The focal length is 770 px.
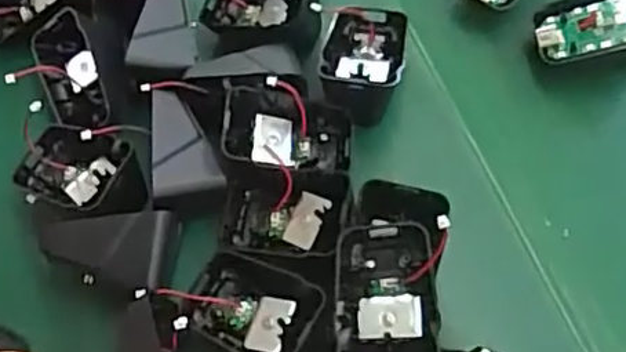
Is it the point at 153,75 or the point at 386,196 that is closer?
the point at 386,196

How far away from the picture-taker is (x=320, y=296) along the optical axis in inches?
14.03

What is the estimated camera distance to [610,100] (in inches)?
17.94

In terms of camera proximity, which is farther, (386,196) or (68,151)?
(68,151)

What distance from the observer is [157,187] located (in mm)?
381

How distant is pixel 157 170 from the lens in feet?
1.25

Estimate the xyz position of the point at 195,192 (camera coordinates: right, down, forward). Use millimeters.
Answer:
(-60, 8, 395)

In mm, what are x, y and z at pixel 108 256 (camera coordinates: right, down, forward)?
(-99, 39, 373)

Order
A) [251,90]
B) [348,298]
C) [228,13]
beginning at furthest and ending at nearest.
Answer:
1. [228,13]
2. [251,90]
3. [348,298]

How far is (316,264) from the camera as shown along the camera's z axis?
0.36m

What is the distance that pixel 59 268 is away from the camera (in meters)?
0.41

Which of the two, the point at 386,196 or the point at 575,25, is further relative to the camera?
the point at 575,25

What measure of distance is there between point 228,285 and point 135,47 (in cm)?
14.0

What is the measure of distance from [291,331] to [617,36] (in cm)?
24.9

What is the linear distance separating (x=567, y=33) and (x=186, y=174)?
23.2 cm

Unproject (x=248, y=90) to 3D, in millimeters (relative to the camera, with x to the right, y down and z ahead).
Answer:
(-35, -46, 415)

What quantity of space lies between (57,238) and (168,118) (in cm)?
8.3

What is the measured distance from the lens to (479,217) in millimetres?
426

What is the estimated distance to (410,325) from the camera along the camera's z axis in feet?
1.13

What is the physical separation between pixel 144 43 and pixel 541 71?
0.23 meters

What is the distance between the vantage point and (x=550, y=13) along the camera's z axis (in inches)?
18.04

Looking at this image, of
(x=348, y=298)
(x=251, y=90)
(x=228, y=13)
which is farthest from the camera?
(x=228, y=13)

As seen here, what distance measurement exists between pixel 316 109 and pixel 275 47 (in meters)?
0.04
